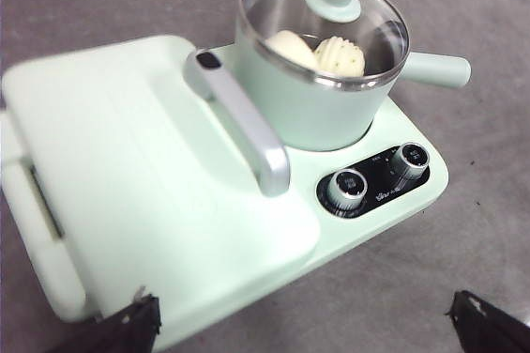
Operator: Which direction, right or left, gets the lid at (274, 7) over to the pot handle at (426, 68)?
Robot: right
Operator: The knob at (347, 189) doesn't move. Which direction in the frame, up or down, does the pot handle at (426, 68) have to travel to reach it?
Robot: down
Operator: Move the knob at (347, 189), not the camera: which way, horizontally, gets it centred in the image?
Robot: left
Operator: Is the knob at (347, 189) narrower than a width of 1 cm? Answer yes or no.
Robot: no
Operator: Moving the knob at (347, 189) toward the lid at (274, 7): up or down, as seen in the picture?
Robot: up
